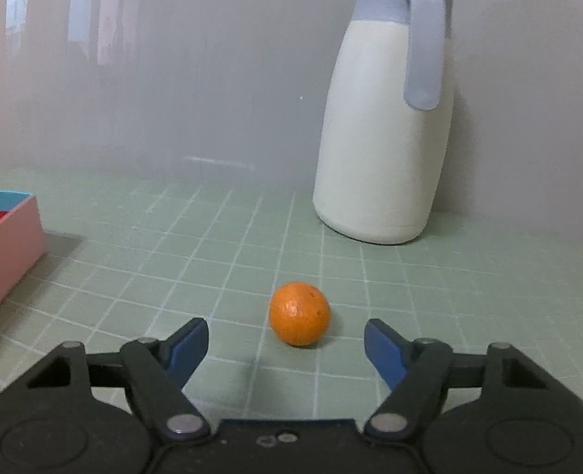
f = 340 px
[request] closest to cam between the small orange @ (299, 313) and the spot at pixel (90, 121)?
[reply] the small orange @ (299, 313)
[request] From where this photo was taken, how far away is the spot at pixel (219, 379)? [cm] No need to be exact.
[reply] 18 cm
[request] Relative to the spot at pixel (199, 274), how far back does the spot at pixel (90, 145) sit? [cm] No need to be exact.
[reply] 19 cm
